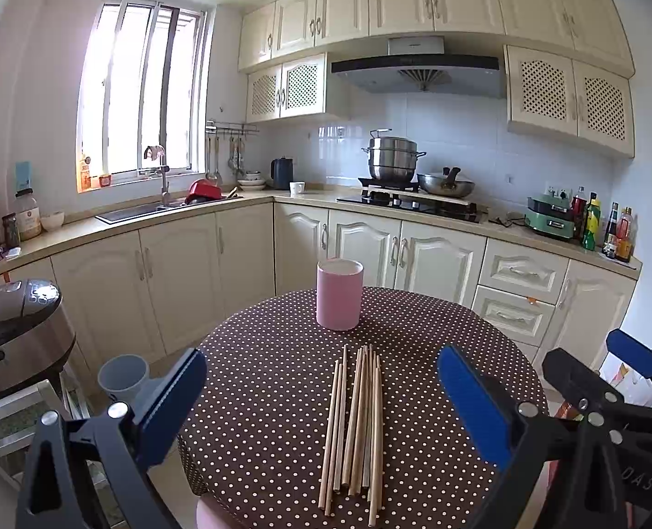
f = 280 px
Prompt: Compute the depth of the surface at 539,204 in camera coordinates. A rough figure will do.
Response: 102 cm

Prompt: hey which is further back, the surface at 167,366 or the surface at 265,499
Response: the surface at 167,366

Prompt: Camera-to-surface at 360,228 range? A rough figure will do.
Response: 142 cm

